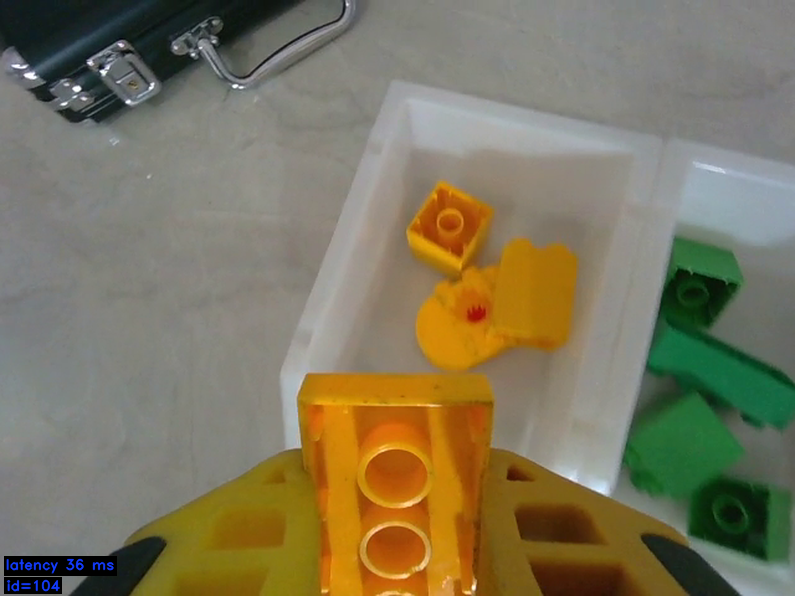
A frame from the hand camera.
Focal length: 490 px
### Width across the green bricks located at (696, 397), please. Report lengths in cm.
4.8 cm

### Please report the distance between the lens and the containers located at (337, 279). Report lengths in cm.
20.4 cm

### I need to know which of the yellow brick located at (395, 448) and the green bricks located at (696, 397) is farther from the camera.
The green bricks

